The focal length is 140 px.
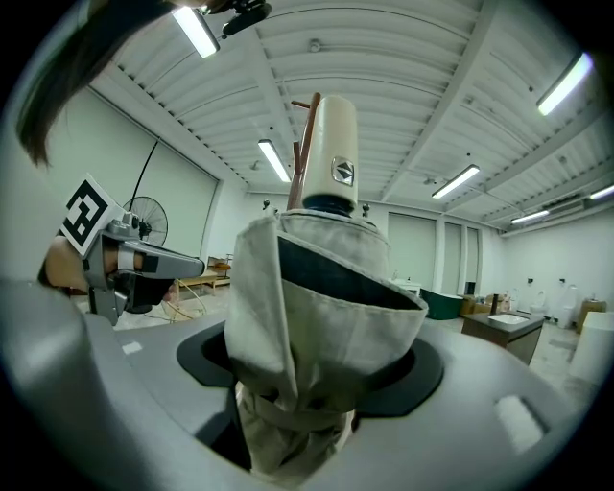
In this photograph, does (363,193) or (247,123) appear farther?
(363,193)

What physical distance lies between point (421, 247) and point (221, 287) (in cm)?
488.5

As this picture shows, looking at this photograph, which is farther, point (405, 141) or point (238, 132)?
point (238, 132)

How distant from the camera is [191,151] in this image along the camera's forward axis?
6.500ft

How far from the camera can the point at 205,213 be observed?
2.917 m

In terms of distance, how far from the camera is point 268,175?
331.1 centimetres

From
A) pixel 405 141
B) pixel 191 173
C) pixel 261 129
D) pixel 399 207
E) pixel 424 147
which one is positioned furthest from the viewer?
pixel 399 207

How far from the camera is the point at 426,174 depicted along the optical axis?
2.074 metres

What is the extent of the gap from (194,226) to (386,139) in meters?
3.887

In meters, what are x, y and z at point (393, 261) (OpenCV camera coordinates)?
(2.076, 0.508, 3.152)

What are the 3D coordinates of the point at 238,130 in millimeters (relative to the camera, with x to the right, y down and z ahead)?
(-1113, -1770, 1882)

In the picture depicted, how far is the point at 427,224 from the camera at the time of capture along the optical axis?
10.259 feet

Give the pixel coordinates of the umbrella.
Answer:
(317,317)

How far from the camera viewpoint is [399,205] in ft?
10.371

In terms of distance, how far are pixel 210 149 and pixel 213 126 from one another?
75.7 cm

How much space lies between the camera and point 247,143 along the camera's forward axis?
7.158 feet

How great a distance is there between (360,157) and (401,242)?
2.252 meters

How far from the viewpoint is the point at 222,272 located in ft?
10.404
